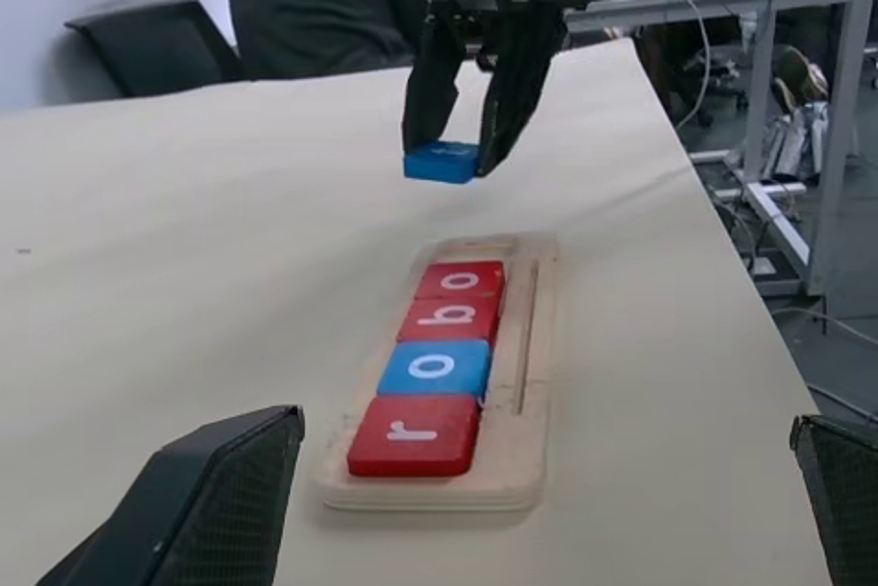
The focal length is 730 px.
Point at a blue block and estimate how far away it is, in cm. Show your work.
Pixel: (445, 160)
Opposite edges: (403, 162), (476, 162)
Size in pixels = 476 - 403 = 73 px
Actual size ~ 3.5 cm
Distance = focal length * actual size / size in pixels = 730 * 3.5 / 73 = 35.0 cm
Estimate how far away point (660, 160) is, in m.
0.407
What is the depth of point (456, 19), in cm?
31.4
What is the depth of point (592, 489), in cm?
19.5
